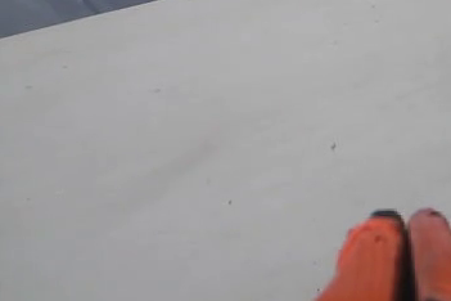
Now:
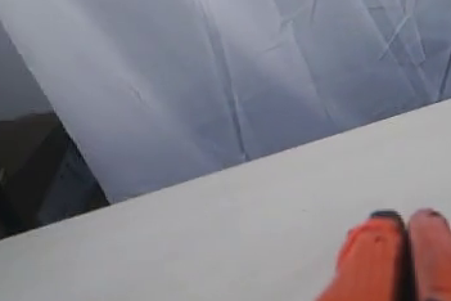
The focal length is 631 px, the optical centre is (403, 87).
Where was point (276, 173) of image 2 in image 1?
[124, 36]
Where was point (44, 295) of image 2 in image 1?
out of view
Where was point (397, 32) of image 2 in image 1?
out of view
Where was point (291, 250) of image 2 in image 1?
[145, 144]
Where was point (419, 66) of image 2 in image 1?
out of view
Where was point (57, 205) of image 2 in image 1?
out of view
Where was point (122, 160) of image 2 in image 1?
out of view
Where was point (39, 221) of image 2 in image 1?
out of view
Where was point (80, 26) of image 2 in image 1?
out of view
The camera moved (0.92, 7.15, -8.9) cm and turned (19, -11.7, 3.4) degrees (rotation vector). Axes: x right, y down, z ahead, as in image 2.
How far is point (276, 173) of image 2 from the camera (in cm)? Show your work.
In image 1: (124, 36)
Lens distortion: small
With the camera's turn undone = (124, 36) rotated by (-19, 11.7, -3.4) degrees = (266, 258)
Disparity in y = 258 − 173 = 85 px
Pixels from centre = 258 − 87 = 171 px
Depth = (focal length × move down − pixels from centre × move ahead) / disparity = (631 × 7.15 − 171 × (-8.9)) / 85 = (4511.65 − (-1521.9)) / 85 = 6033.55 / 85 = 71.0 cm
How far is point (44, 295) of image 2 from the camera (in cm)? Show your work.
In image 1: out of view, so can't triangulate
Depth by eye ≈ 60.9 cm
